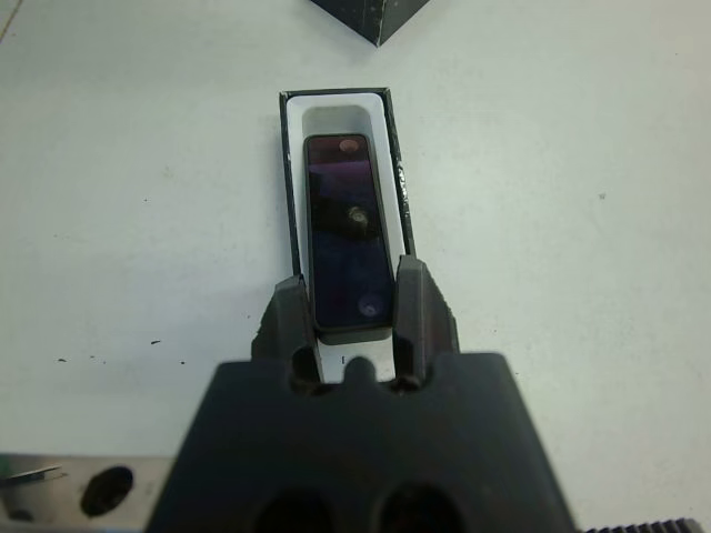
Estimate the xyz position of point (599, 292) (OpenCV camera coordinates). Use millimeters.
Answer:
(112, 4, 159)

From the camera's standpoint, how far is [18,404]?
0.12 m

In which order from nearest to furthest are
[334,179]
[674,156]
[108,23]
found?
[334,179], [108,23], [674,156]

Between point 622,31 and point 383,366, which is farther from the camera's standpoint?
point 622,31

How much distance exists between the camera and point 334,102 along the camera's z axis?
0.14 meters

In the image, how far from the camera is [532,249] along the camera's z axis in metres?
0.16

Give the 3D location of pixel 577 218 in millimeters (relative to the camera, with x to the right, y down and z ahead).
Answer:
(106, -34, 166)

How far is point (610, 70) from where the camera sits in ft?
0.62

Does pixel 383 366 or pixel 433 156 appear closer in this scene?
pixel 383 366

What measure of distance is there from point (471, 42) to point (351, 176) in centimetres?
12.6

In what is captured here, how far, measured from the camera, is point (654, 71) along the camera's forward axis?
193 millimetres

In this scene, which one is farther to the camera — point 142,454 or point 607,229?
point 607,229

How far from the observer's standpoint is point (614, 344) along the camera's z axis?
155 millimetres

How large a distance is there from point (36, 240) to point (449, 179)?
18.5 centimetres

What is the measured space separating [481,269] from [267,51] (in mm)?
153

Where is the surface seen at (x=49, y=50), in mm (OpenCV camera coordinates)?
(-156, -115, 153)

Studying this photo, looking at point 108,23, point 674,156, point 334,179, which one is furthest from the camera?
point 674,156

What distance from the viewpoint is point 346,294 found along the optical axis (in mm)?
109

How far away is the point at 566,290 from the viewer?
15.7 cm

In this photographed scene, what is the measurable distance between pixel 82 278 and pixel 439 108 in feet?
0.60

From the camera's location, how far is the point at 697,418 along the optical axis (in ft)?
0.50

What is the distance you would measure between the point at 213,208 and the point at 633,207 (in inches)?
8.26

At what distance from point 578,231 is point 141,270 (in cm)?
20.3
